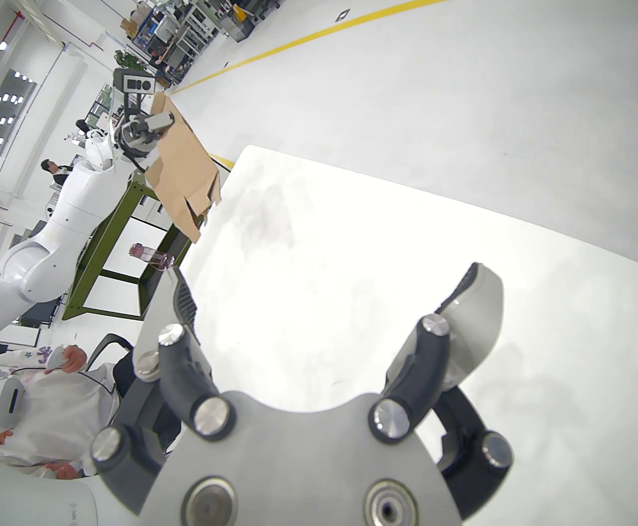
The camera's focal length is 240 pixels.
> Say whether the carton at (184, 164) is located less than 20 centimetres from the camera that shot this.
No
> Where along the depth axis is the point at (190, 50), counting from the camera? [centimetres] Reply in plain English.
Measured from the camera, the point at (190, 50) is 426.5 centimetres away.
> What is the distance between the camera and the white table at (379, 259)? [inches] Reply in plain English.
From the lens, the white table at (379, 259) is about 13.8 inches away.
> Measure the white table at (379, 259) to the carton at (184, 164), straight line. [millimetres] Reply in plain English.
In the real scene, the white table at (379, 259) and the carton at (184, 164) are separated by 360 millimetres, point to point.
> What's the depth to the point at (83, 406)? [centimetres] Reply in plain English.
The estimated depth of the point at (83, 406) from the camera is 68.2 centimetres.
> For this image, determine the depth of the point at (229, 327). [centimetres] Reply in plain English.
The distance between the lens and the point at (229, 327) is 52.0 centimetres.
